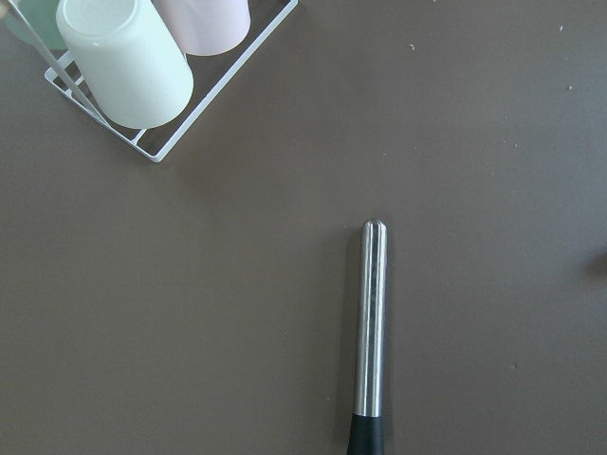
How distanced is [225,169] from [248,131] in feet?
0.15

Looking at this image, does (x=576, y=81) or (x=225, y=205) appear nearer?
(x=225, y=205)

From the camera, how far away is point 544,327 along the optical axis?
425mm

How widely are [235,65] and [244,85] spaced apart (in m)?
0.02

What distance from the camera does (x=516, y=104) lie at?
0.47m

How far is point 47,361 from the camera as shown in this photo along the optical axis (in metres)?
0.38

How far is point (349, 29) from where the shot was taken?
0.46m

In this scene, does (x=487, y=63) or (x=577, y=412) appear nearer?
(x=577, y=412)

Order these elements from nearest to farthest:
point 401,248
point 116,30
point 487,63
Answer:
point 116,30, point 401,248, point 487,63

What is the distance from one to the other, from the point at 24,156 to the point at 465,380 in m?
0.46

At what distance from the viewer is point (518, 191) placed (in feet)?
1.47

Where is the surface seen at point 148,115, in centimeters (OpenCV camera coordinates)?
(-11.4, -8.4, 32.4)

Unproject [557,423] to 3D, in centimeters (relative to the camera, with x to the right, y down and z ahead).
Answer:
(23.6, 18.0, 40.9)

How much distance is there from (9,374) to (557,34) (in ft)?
2.10

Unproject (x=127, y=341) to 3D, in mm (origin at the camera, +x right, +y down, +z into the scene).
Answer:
(-155, 98, 387)

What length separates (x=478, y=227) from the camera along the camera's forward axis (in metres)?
0.44

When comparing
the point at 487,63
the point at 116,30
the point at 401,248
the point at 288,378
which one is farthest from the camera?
the point at 487,63

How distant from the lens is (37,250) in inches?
15.51

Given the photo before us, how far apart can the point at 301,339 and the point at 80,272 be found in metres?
0.21

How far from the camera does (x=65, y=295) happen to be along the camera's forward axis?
389 millimetres

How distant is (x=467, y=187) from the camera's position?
0.44m

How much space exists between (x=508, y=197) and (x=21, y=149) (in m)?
0.47

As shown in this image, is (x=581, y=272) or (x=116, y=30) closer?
(x=116, y=30)
